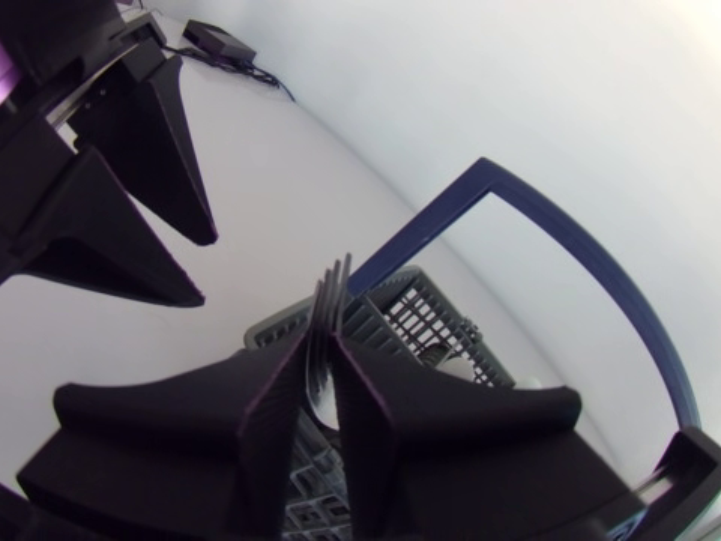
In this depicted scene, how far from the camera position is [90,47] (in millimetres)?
55

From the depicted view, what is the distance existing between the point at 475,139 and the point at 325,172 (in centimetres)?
30.4

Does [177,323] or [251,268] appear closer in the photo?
[177,323]

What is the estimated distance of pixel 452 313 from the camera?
224 mm

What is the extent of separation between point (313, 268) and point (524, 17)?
0.640m

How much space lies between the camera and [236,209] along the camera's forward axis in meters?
0.352

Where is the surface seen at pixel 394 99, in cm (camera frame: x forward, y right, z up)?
(66.7, 8.0, 36.3)

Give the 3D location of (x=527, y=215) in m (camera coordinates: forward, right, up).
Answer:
(0.119, 0.064, 0.020)

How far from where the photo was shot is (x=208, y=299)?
0.829ft

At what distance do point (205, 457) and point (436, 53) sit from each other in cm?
75.2

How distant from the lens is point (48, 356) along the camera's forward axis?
0.454 feet

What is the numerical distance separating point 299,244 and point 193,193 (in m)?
0.256

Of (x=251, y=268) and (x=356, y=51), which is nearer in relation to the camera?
(x=251, y=268)

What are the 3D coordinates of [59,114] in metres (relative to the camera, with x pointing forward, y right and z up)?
(0.065, -0.090, 0.047)

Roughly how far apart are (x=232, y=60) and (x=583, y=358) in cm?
107.7

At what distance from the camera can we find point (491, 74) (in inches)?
21.84

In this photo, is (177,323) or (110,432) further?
(177,323)

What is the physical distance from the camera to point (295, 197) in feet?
1.455

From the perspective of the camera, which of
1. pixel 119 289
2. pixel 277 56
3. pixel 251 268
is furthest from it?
pixel 277 56

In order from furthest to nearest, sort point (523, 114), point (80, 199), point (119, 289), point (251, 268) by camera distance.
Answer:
1. point (523, 114)
2. point (251, 268)
3. point (119, 289)
4. point (80, 199)

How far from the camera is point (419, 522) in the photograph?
33 millimetres

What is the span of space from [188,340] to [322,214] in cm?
28.1

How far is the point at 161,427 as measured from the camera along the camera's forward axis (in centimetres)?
3.6
